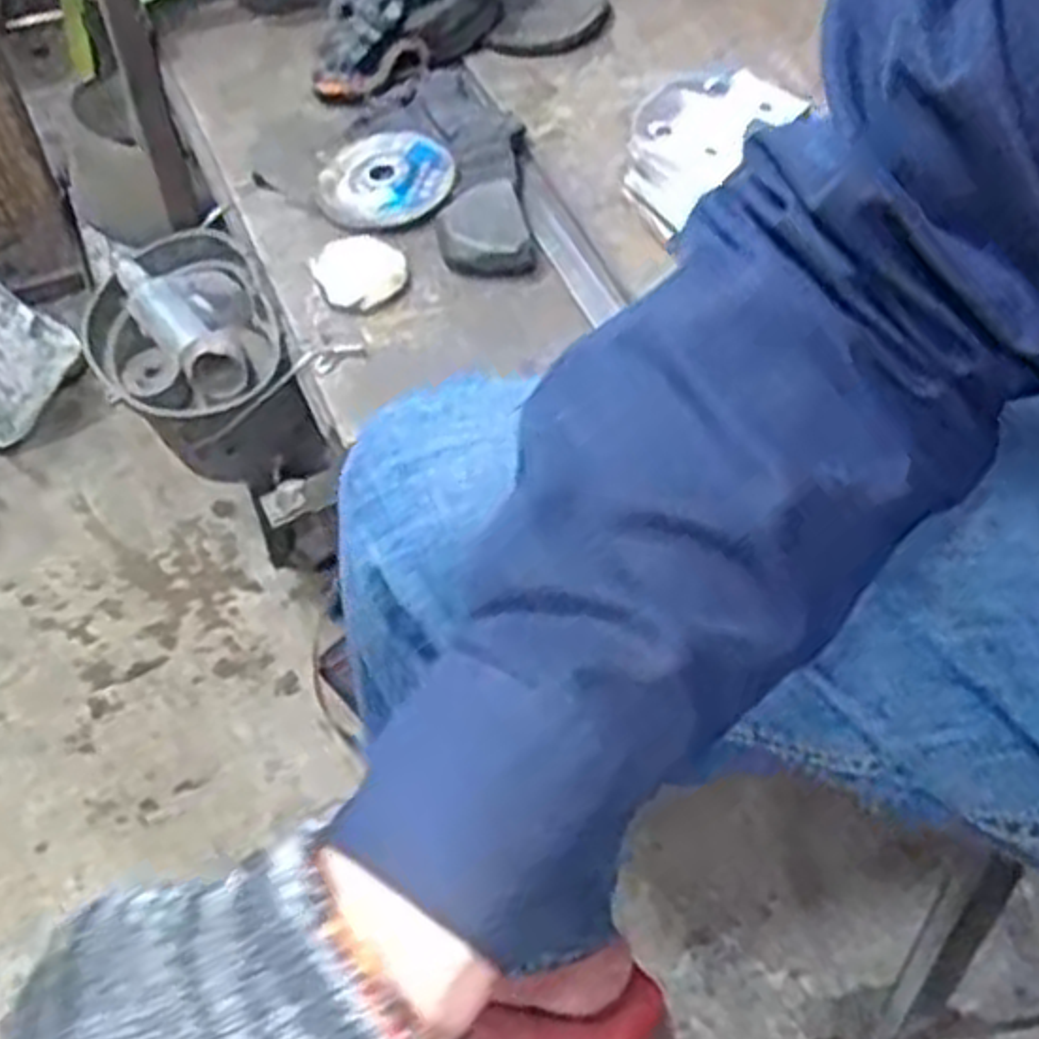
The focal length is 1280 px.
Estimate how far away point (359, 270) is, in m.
0.724
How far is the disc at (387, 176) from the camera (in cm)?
78.3
